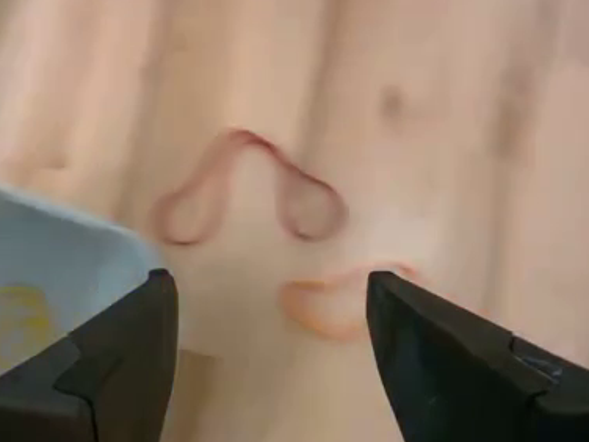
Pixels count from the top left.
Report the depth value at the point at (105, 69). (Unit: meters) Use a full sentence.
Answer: The distance between the lens and the point at (105, 69) is 0.292 m.
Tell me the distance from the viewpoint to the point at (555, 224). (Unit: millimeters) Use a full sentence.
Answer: From the viewpoint of this photo, the point at (555, 224) is 302 mm away.
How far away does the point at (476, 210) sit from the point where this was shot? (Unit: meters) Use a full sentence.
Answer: Seen from the camera, the point at (476, 210) lies at a depth of 0.299 m.
